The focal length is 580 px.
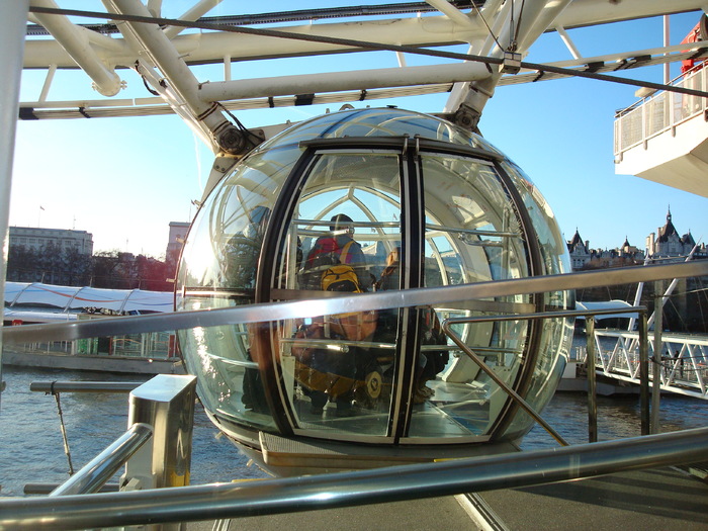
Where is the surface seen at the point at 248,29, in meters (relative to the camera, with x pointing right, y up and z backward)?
(-0.57, 1.27, -3.12)

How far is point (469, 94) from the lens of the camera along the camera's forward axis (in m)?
6.20

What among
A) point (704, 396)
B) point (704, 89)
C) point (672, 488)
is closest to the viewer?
point (672, 488)

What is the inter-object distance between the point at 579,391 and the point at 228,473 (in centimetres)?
1689

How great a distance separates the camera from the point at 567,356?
13.1 ft

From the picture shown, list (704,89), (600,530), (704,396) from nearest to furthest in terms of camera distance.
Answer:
(600,530), (704,89), (704,396)

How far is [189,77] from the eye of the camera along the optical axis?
21.8 feet

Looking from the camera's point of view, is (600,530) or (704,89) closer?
(600,530)

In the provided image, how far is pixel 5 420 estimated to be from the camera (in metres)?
16.2

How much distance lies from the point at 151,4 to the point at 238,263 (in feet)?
15.1

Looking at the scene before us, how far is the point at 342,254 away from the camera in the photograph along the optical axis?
3385mm

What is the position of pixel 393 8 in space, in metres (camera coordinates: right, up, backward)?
(0.70, 4.47, -10.08)

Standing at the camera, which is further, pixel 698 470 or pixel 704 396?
pixel 704 396

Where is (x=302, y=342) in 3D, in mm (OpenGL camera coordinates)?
(-288, -434, -3271)

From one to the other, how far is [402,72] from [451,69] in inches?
31.2

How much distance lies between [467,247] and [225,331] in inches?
70.4

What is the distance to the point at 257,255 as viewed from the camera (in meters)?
3.43

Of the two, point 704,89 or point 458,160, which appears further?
point 704,89

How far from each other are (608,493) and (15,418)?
1735cm

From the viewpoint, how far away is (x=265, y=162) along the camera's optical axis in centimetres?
388

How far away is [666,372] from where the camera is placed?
18.2 m

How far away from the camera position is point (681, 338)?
16.3 meters

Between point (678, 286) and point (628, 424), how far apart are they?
4.98m
